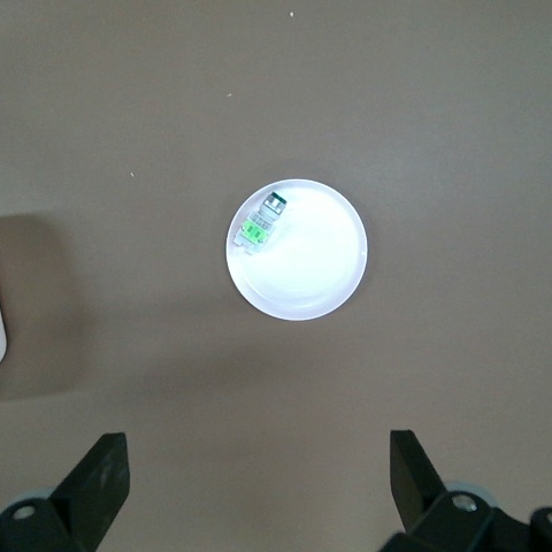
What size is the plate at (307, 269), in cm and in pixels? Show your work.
Actual size ≈ 18.4 cm
Edges: (246, 299), (346, 200)
Size in pixels = √((346 − 246)² + (299 − 200)²) = 141 px
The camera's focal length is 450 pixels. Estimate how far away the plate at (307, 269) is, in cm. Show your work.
Depth = focal length × actual size / size in pixels = 450 × 18.4 / 141 = 58.7 cm
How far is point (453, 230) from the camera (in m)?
0.586
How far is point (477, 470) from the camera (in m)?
0.620
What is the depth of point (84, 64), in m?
0.581
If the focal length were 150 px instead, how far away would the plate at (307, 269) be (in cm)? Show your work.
Depth = focal length × actual size / size in pixels = 150 × 18.4 / 141 = 19.6 cm
